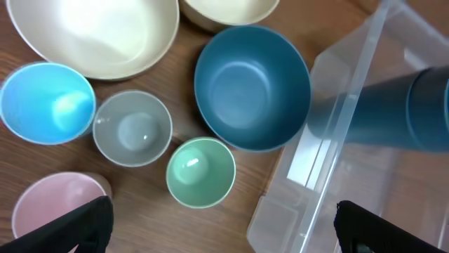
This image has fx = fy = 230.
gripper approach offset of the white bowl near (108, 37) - 25.6cm.
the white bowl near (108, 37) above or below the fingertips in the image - Above.
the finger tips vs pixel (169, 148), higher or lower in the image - Lower.
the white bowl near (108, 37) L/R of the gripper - Left.
